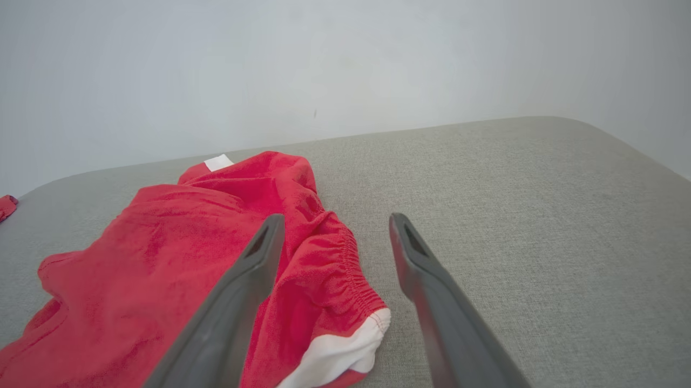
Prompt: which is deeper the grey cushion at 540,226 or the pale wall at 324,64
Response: Farther: the pale wall

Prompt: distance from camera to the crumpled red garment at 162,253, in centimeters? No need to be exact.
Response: Close to 17 cm.

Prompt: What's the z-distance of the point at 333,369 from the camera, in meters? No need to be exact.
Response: The depth is 0.14 m.

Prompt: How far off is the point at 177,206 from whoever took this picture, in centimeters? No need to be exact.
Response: It's roughly 18 cm from the lens.

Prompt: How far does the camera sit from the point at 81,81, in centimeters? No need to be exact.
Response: Depth: 52 cm.

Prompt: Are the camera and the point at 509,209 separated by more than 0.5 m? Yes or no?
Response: No

